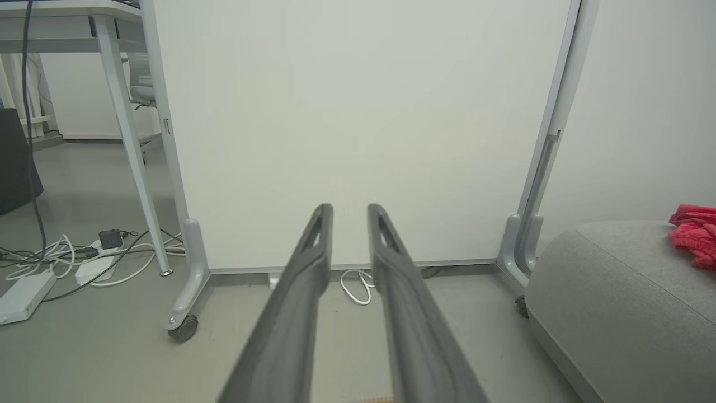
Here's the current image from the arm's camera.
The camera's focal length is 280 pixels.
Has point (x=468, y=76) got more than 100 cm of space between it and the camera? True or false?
False

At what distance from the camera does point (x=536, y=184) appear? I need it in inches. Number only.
32.1

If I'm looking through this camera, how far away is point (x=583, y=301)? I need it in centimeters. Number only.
49.8

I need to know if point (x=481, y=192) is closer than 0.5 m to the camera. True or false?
False

